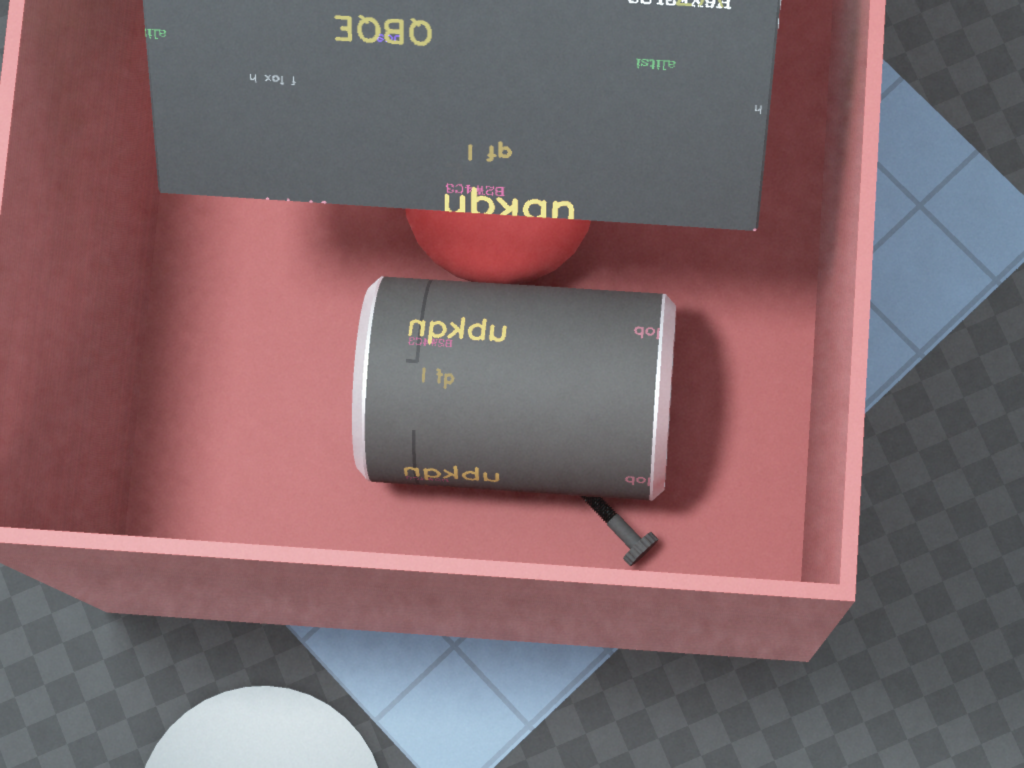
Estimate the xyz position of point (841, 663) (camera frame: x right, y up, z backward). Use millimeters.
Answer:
(120, -102, -940)

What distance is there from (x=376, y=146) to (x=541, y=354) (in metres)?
0.133

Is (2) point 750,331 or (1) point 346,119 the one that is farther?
(2) point 750,331

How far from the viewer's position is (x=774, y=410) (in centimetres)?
95.6

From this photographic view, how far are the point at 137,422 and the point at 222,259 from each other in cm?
7.0

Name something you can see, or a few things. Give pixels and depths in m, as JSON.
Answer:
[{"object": "bolt", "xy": [622, 530], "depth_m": 0.940}]

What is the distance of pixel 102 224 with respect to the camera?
89.2 centimetres

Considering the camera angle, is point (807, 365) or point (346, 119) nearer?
point (346, 119)

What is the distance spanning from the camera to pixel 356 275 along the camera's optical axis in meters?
0.974

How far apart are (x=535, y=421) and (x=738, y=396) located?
0.103 meters

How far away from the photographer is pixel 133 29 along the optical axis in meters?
0.920

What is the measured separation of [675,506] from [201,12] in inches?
11.42

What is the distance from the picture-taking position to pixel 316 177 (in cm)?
79.3

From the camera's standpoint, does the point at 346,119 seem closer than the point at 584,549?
Yes

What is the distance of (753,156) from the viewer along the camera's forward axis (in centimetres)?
77.4

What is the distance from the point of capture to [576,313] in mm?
898

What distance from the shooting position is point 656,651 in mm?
945

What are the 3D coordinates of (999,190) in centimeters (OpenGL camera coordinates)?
(18.3, 7.3, -96.9)
